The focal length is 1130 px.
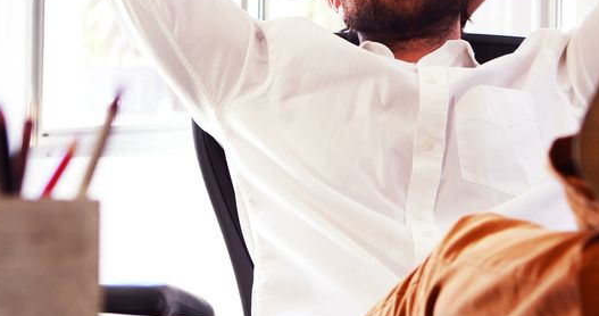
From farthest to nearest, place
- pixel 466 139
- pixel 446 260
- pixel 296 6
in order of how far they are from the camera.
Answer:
pixel 296 6 → pixel 466 139 → pixel 446 260

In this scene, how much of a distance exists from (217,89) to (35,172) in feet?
6.37

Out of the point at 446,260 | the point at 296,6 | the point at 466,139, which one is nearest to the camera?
the point at 446,260

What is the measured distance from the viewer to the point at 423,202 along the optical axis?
167 cm

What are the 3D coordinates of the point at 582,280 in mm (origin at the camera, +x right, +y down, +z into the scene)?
(171, 74, 673)

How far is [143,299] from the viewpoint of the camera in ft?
4.03

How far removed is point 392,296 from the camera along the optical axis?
3.31 feet

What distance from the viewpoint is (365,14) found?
1.99 meters

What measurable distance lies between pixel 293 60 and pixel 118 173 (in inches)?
76.2

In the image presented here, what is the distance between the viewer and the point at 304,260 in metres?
1.68

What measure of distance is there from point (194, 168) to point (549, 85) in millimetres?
1807

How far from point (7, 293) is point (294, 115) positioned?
137 cm

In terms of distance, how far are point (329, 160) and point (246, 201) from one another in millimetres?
144

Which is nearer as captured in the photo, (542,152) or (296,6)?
(542,152)

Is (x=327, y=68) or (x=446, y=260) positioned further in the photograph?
(x=327, y=68)

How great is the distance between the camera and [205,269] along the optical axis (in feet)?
11.1

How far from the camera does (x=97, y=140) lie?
43 cm

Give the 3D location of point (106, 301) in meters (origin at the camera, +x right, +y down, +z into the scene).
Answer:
(-0.20, 0.15, 1.22)

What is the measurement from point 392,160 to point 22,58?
98.9 inches

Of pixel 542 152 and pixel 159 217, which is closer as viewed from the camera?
pixel 542 152

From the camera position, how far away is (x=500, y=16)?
9.75ft

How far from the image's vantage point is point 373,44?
1.91 metres

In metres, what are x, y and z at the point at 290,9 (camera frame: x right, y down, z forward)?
(-0.03, -0.46, 3.51)
